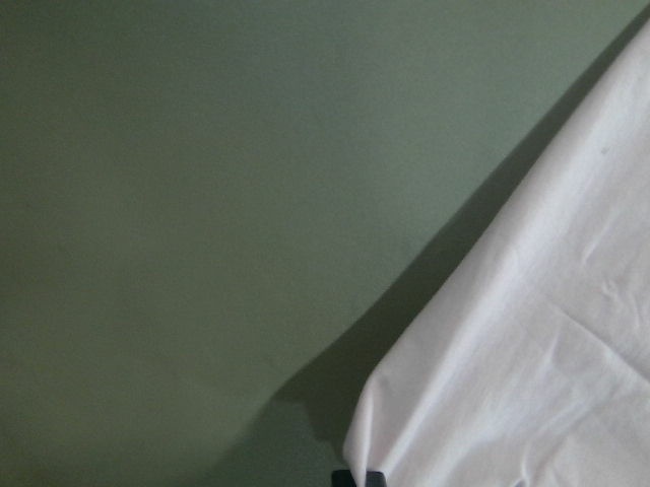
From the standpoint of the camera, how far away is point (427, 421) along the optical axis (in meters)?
0.18

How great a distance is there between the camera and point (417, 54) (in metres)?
0.19

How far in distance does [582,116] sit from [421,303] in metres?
0.10

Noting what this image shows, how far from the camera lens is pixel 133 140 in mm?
177

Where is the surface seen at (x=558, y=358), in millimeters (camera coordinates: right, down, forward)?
(93, 45, 188)

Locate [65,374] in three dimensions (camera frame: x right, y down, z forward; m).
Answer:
(-0.095, 0.047, 0.173)

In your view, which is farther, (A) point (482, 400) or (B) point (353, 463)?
(A) point (482, 400)

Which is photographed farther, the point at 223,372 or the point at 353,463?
the point at 223,372

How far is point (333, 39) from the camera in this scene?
0.18m

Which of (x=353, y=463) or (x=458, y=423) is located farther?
(x=458, y=423)

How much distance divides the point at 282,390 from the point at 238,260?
0.05m

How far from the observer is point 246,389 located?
0.584 feet

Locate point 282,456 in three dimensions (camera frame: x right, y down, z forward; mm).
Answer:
(-16, 79, 178)

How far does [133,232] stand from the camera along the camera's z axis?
0.18 metres

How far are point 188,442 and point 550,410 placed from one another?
14.1 cm

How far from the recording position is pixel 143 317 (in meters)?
0.18

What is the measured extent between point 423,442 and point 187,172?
134 mm

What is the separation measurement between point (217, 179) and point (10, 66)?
8.7cm

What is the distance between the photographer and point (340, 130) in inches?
7.21

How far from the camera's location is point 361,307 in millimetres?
182

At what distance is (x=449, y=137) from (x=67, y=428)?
181mm
